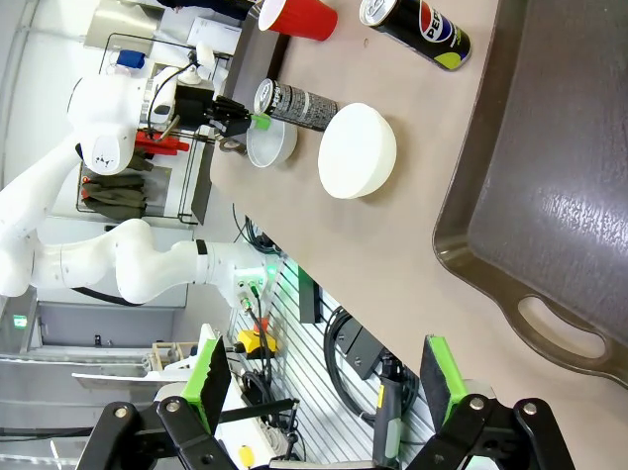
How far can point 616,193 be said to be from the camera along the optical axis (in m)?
0.198

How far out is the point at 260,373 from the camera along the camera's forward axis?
90.5 cm

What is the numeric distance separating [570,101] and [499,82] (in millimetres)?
70

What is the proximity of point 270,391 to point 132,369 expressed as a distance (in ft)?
12.670

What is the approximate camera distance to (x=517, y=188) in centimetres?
27.3

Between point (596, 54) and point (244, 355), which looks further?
point (244, 355)

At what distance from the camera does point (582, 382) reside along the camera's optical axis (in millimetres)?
208

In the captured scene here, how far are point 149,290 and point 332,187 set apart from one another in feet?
1.830

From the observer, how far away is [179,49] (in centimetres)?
379.3

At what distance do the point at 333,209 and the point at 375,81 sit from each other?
18.7 centimetres

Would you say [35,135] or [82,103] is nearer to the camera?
[82,103]

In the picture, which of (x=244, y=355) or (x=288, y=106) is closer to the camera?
(x=288, y=106)

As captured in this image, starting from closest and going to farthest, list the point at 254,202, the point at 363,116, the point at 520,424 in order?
1. the point at 520,424
2. the point at 363,116
3. the point at 254,202

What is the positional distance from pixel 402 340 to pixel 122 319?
5126 mm

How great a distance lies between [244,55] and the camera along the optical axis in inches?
33.39

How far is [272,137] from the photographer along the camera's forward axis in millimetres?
628

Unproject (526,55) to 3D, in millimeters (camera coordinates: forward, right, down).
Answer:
(262, 194, -166)

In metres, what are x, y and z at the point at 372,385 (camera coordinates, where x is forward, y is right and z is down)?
(0.609, 0.107, 0.273)

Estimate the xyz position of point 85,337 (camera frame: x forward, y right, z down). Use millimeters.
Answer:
(4291, -3278, 1455)

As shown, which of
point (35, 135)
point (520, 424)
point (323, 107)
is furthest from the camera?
point (35, 135)

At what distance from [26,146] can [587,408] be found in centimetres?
483.1

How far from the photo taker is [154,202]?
4.273 metres

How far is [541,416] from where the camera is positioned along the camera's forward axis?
0.078 m
